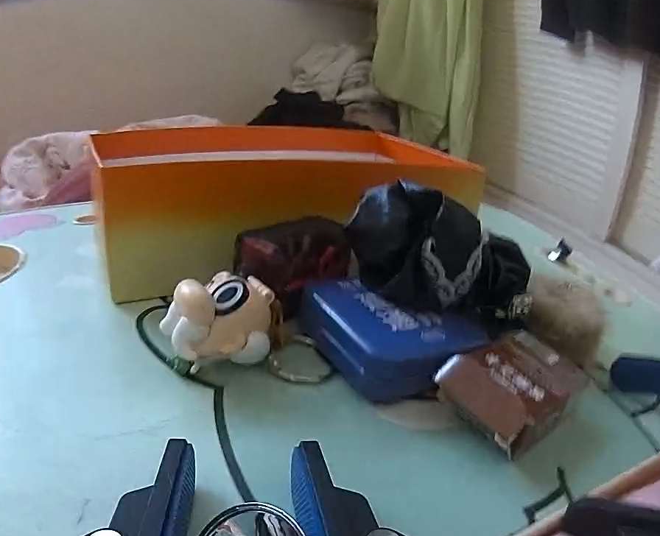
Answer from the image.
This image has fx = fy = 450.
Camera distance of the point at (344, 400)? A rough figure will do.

16 centimetres

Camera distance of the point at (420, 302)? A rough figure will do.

19 centimetres

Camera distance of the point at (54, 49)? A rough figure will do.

103 centimetres

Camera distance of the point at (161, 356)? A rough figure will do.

17 centimetres

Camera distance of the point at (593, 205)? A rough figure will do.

97 centimetres

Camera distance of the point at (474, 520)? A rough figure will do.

12 centimetres

